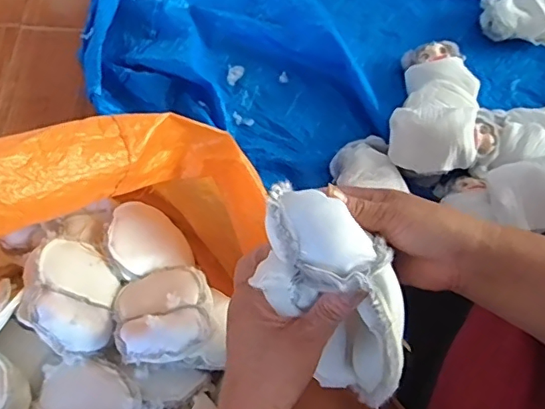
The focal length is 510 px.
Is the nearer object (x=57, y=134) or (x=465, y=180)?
(x=57, y=134)

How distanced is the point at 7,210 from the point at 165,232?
36.1 cm

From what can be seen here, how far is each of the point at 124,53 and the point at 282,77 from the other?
1.074 feet

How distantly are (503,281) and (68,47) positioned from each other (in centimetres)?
100.9

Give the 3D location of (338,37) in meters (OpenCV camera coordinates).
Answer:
(0.124, -0.323, 1.050)

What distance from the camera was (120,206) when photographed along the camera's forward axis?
2.746 ft

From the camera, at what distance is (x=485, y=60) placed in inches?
43.71

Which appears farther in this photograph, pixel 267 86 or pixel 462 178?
pixel 267 86

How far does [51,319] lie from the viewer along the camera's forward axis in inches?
26.17

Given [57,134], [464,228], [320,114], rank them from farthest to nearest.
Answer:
[320,114]
[57,134]
[464,228]

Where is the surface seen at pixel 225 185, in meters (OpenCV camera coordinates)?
(-0.079, -0.030, 0.842)

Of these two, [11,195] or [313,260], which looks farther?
[11,195]

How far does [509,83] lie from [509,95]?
2.7 centimetres

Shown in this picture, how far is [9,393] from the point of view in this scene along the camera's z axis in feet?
2.053

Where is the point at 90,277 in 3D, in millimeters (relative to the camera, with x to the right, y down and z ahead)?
(-276, 110, 752)

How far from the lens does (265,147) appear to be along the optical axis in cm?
101.0

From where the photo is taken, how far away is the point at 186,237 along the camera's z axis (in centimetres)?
91.6

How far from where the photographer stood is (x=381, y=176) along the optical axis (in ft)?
3.068

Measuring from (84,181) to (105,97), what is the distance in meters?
0.450

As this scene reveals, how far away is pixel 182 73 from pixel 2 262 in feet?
1.562

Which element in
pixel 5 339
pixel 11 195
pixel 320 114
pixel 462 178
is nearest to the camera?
pixel 11 195

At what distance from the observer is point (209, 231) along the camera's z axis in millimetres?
904

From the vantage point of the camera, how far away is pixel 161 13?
1116 mm
